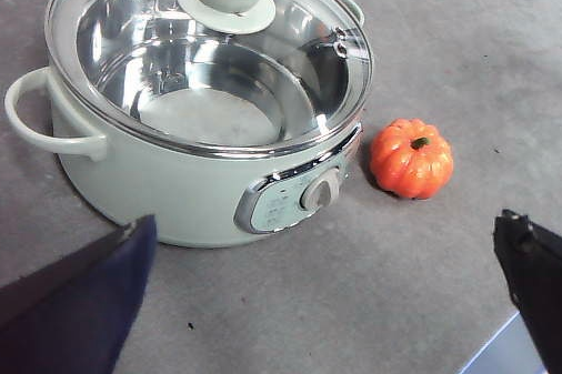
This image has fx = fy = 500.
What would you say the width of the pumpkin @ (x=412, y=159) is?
79 millimetres
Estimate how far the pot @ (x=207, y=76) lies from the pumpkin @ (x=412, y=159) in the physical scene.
224 millimetres
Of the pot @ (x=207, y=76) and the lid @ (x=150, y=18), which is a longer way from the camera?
The pot
